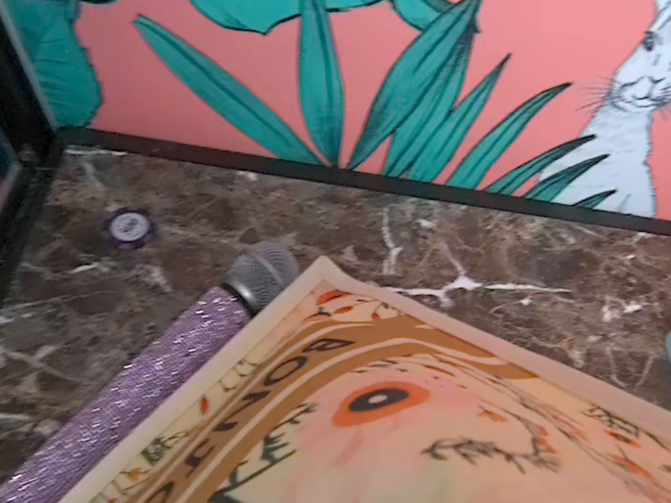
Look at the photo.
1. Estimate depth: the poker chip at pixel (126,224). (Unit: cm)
52.9
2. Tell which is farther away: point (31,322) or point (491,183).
point (491,183)
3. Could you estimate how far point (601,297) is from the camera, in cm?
51.0
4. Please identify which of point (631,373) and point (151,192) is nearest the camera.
point (631,373)
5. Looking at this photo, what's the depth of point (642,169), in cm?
55.2
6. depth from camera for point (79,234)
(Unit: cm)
52.5
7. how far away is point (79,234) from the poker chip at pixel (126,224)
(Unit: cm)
3.5
